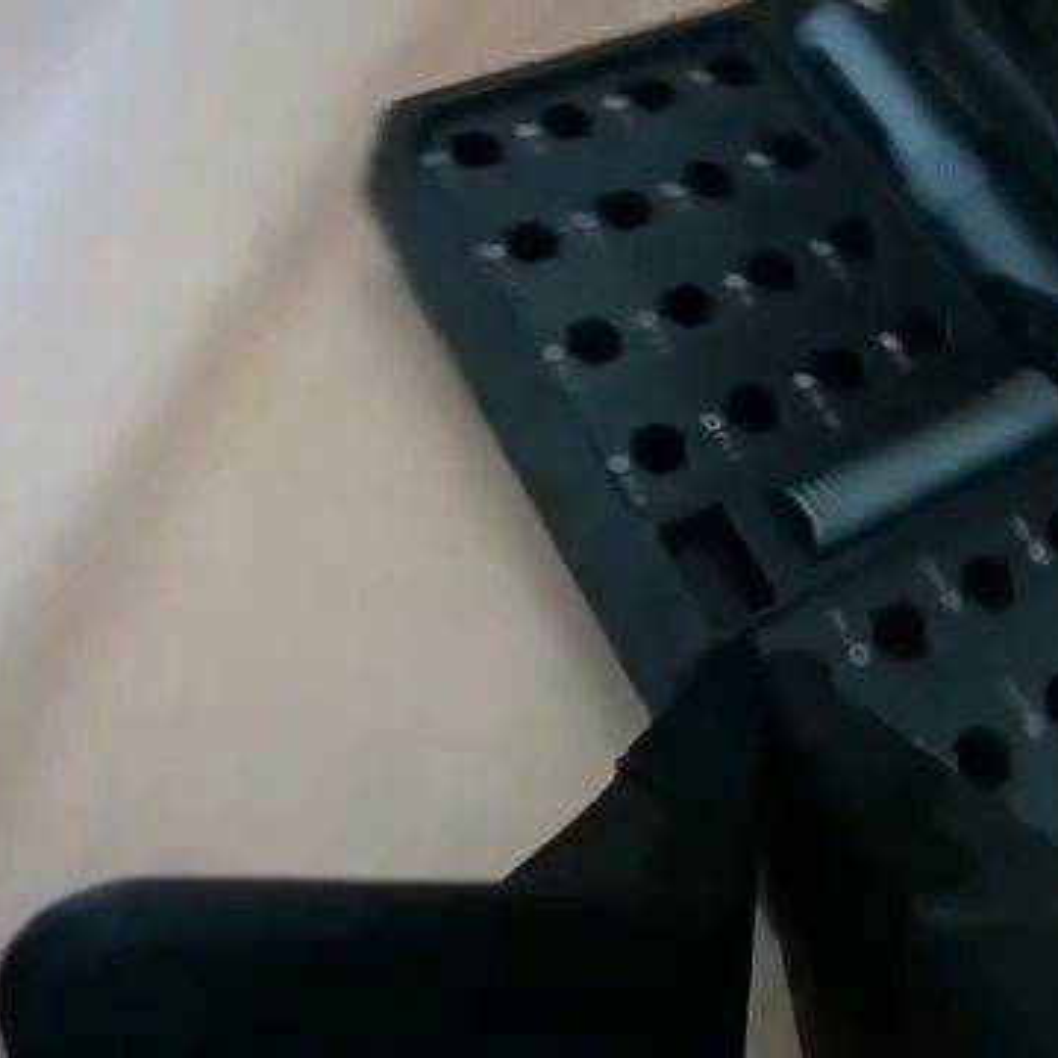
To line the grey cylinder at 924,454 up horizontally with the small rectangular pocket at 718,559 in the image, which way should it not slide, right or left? right
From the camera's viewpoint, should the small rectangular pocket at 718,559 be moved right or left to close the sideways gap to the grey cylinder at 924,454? right
